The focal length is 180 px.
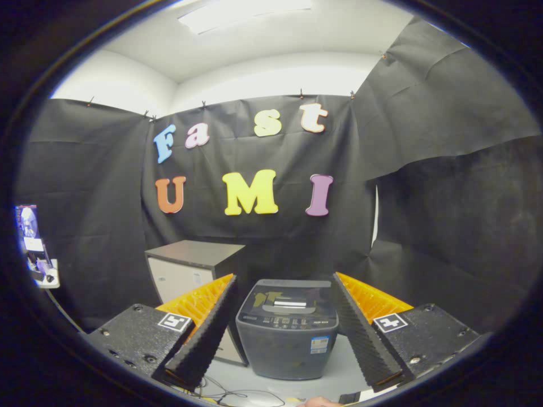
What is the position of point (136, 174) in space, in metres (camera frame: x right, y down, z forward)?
(-1.197, -0.293, 1.238)

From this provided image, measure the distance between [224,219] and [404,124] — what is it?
3.972 feet

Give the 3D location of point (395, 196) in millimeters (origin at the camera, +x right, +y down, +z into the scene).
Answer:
(641, -46, 792)

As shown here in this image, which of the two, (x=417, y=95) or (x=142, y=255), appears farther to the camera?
(x=142, y=255)

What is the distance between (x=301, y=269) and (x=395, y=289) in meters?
0.664

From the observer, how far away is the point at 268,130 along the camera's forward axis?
115.6 cm

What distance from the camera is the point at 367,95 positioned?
79.1 centimetres

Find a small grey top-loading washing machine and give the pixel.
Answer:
(288, 333)

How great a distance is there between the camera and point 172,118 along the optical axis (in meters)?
1.298

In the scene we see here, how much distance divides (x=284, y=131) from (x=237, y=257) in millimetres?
945

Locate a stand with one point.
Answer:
(34, 243)

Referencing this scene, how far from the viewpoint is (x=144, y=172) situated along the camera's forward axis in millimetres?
1313

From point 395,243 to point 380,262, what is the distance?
0.531ft

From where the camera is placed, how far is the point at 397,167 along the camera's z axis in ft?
2.048

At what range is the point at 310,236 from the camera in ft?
3.769

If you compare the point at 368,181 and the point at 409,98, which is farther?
the point at 368,181

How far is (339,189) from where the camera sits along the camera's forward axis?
1.098 metres

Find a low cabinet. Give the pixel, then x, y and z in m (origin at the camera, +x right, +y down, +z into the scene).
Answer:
[192,265], at (-0.296, 0.258, 0.584)

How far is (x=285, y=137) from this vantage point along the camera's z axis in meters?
1.147

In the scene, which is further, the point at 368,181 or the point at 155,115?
the point at 155,115
